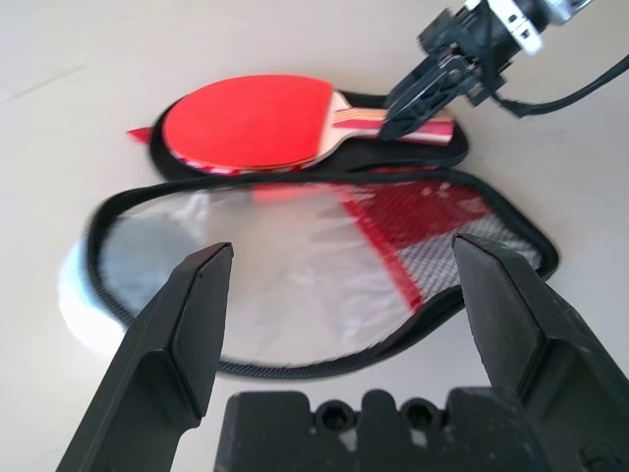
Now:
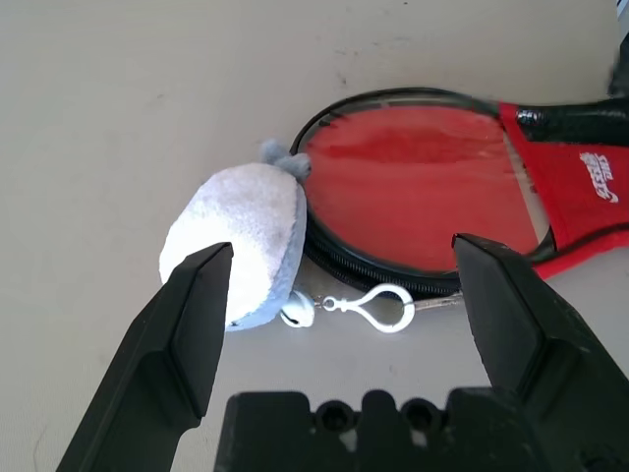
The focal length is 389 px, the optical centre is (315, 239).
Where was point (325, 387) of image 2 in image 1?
[365, 331]
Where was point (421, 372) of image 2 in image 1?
[449, 336]
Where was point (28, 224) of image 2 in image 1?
[144, 168]
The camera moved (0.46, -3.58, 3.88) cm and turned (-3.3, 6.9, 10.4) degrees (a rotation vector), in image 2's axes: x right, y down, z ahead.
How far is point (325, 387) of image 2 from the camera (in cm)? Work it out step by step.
Match in image 1: (365, 331)
Lens distortion: small
Without the rotation = (365, 331) rotated by (3.3, -6.9, -10.4) degrees = (331, 301)
Parallax in y = 301 - 387 = -86 px
Pixels from centre = 301 - 239 = 62 px
Depth = (focal length * move down - pixels from centre * move ahead) / parallax = (389 * (-3.58) - 62 * 3.88) / (-86) = (-1392.62 - 240.56) / (-86) = -1633.18 / (-86) = 19.0 cm
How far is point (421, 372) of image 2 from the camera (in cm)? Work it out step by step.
Match in image 1: (449, 336)
Lens distortion: small
Without the rotation = (449, 336) rotated by (3.3, -6.9, -10.4) degrees = (410, 289)
Parallax in y = 289 - 372 = -83 px
Pixels from centre = 289 - 239 = 50 px
Depth = (focal length * move down - pixels from centre * move ahead) / parallax = (389 * (-3.58) - 50 * 3.88) / (-83) = (-1392.62 - 194) / (-83) = -1586.62 / (-83) = 19.1 cm
